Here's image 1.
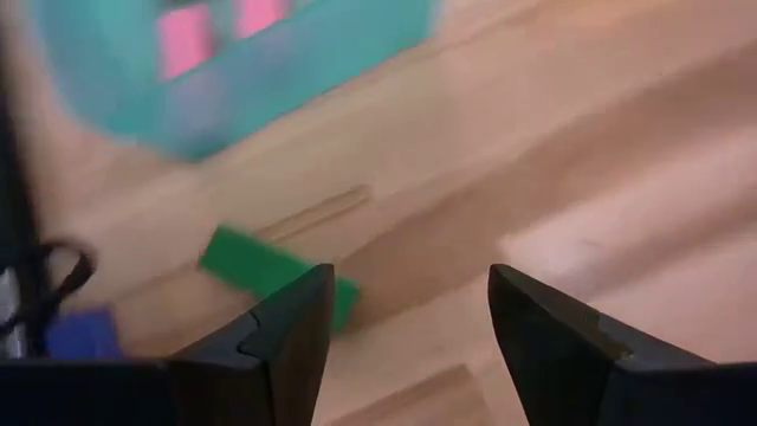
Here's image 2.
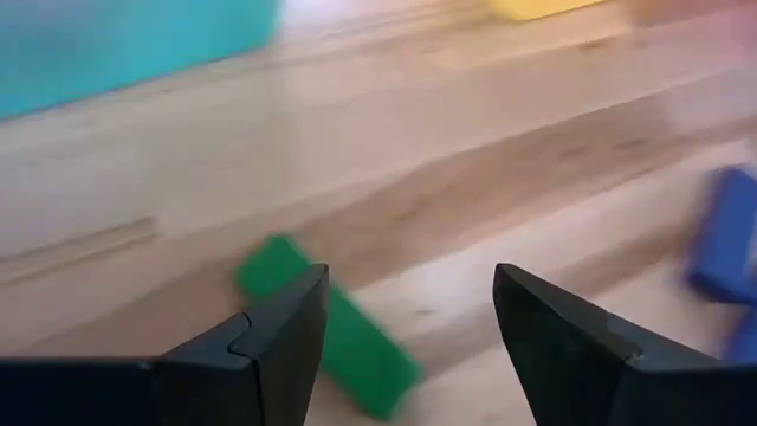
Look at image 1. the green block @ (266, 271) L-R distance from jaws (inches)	3 left
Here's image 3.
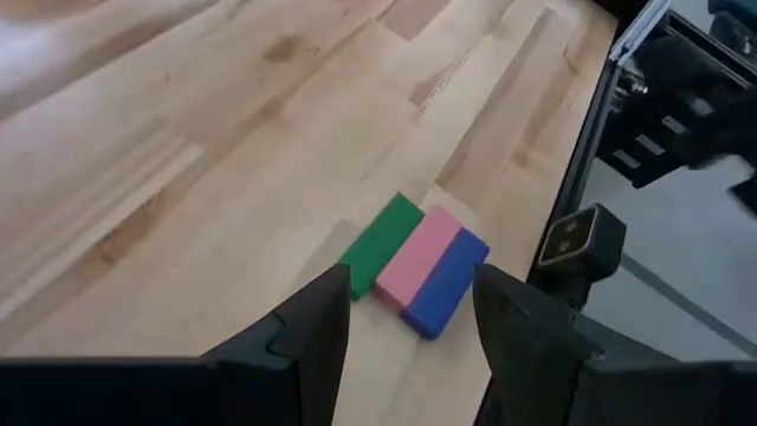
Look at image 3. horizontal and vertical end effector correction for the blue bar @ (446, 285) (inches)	1 right, then 3 down
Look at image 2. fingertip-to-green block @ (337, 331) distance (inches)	2
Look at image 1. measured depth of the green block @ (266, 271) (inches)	8
